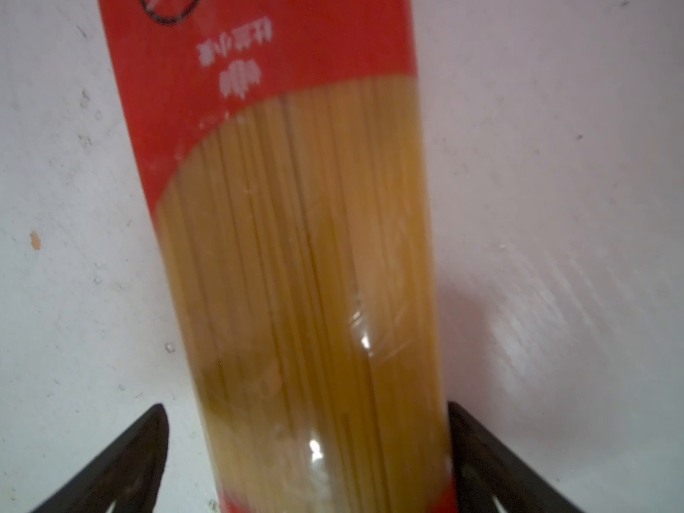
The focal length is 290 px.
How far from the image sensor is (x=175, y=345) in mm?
109

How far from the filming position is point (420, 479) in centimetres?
7.5

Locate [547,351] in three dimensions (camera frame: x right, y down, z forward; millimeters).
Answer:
(60, 26, 96)

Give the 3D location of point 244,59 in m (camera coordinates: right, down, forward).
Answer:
(-0.021, -0.040, 0.059)

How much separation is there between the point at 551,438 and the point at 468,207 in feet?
0.238

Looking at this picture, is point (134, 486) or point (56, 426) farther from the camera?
point (56, 426)

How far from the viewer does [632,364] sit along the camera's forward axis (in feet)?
0.311

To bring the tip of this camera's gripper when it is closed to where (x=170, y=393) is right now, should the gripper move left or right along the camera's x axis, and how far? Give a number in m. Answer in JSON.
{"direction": "left", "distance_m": 0.057}

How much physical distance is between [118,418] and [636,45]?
21.3 centimetres

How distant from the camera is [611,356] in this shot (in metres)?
0.095

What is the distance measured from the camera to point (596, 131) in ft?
0.281

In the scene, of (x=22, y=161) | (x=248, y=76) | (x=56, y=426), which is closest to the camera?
(x=248, y=76)

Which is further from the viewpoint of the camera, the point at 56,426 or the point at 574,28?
the point at 56,426

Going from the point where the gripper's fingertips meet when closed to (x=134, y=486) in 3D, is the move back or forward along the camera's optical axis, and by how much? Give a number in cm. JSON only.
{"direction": "back", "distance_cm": 2.3}

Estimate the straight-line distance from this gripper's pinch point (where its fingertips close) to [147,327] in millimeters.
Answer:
71

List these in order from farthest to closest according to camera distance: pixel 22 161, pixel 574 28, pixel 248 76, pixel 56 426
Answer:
pixel 56 426 → pixel 22 161 → pixel 574 28 → pixel 248 76

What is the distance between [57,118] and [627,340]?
0.674ft

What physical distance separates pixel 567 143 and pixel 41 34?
18.2 cm

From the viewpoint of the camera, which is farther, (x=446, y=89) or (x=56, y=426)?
(x=56, y=426)

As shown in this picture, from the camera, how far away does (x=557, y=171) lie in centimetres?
8.8

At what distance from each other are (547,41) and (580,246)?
52 mm

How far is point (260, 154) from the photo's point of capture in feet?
0.199

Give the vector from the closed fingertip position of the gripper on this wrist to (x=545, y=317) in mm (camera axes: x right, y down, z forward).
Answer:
(74, -33, 1)

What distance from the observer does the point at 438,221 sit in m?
0.093

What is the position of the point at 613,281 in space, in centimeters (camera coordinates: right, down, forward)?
(7.3, 0.6, 9.1)

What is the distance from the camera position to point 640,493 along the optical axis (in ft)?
0.330

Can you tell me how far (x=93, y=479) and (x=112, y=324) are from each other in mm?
71
